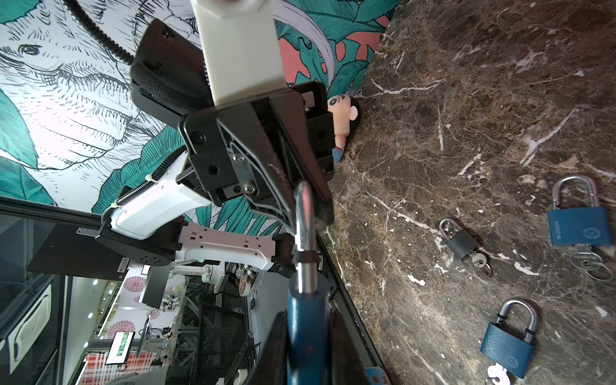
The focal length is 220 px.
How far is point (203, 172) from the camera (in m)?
0.144
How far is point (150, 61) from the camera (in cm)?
16.4
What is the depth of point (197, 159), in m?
0.138
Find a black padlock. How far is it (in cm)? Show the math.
Pixel: (460, 242)
Edges: (440, 222), (470, 252)
Apparent size = √((470 - 440)² + (252 - 222)²) = 42 px
Actual size ≈ 5.8 cm
Distance from the camera = focal length · actual size / apparent size = 220 · 5.8 / 42 = 30.4 cm
